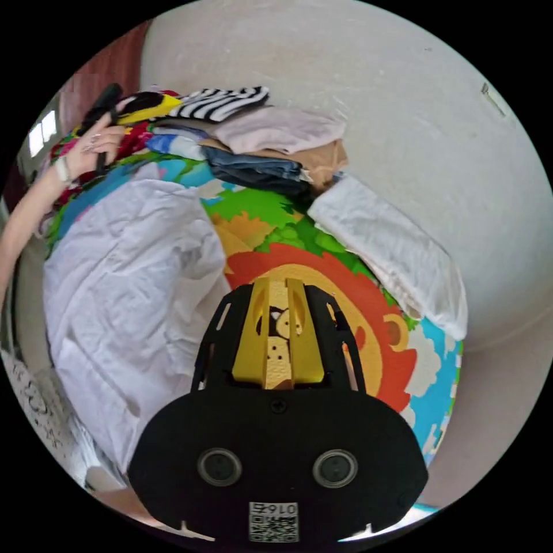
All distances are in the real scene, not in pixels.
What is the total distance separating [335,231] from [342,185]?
179 millimetres

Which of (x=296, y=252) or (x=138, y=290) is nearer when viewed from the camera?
(x=138, y=290)

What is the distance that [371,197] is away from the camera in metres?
0.450

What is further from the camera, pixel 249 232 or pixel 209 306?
pixel 249 232

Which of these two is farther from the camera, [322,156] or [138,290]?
[322,156]

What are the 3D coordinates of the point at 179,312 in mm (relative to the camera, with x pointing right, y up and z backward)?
(-169, -53, -244)

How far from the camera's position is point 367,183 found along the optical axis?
572 millimetres

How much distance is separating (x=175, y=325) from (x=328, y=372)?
10.28 inches

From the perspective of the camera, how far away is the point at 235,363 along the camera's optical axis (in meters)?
0.063

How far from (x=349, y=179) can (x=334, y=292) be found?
0.391 m

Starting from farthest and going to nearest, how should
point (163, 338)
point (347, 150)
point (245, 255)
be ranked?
point (347, 150), point (245, 255), point (163, 338)

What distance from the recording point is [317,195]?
411 mm

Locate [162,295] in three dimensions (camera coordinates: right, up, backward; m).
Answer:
(-0.212, -0.025, -0.252)

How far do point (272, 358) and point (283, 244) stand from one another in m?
0.240

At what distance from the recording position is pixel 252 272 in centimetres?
31.9

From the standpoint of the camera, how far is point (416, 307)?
0.299 metres

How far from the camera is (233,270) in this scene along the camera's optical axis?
0.315m

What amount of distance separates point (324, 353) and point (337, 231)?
0.325 meters

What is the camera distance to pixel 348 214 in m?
0.368

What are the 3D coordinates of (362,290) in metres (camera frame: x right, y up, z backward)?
(0.188, -0.019, -0.341)

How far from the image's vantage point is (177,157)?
508mm

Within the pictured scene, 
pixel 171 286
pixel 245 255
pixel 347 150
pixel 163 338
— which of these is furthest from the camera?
pixel 347 150

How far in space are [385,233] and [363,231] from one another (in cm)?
8.1
